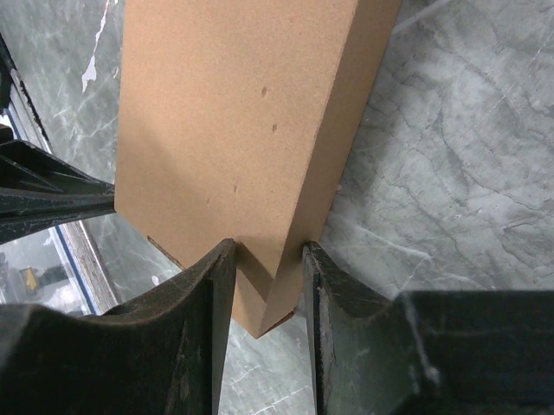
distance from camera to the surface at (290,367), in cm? 18.6 cm
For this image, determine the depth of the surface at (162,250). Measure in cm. 18.7 cm
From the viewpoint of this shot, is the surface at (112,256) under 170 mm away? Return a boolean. false
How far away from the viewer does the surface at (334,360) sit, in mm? 71 mm
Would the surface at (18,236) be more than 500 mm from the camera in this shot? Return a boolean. false
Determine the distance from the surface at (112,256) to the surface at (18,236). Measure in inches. 4.6 in
